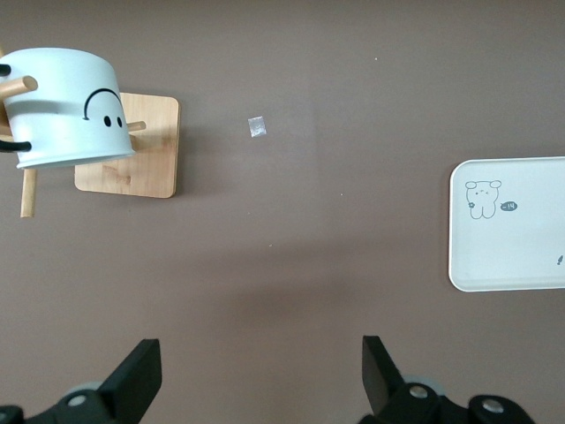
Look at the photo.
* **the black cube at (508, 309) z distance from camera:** black cube not found
* **white smiley mug (x, y):** (64, 107)
